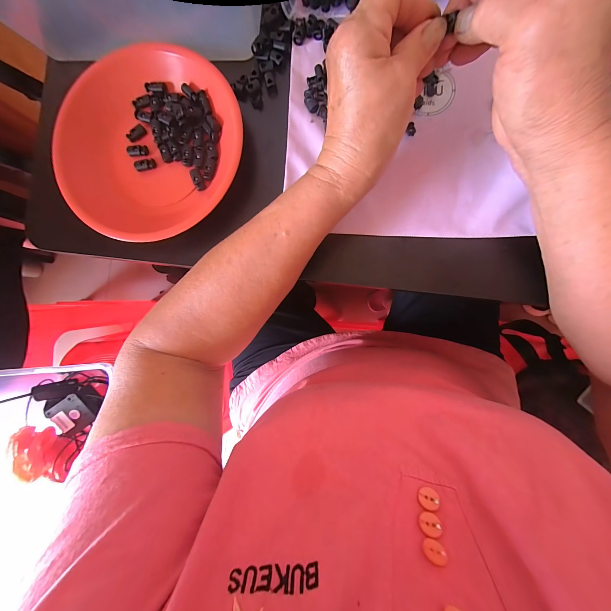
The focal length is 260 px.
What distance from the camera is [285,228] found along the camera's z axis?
7.84 inches

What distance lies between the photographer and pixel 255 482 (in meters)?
0.163

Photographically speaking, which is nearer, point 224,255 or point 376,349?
point 224,255

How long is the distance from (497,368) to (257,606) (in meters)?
0.395

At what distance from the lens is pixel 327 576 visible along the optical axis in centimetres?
12.2

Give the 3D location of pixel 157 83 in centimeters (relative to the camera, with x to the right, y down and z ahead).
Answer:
(-15.6, -23.4, 27.1)

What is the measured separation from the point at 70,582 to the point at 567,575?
22.5 centimetres

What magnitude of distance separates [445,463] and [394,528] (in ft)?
0.176

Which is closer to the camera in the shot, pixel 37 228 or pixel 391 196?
pixel 391 196

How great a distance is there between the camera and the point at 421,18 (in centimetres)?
17.3

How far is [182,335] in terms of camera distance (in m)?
0.215

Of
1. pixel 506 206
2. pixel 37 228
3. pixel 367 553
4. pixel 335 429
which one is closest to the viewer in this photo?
pixel 367 553

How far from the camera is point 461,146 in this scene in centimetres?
24.6

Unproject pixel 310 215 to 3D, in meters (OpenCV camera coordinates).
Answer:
(0.004, -0.068, 0.195)

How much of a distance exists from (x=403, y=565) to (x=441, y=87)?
0.375 m

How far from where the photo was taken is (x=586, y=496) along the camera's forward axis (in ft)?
0.486

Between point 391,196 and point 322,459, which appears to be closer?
point 322,459

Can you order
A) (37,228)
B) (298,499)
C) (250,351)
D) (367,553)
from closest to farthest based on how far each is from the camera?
1. (367,553)
2. (298,499)
3. (37,228)
4. (250,351)

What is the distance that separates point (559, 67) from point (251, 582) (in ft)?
1.005

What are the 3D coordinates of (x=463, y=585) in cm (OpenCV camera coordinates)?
(7.8, 14.0, 12.8)

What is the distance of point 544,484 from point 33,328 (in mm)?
940

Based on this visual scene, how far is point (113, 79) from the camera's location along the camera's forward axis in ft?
0.875

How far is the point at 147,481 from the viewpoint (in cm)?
14.9
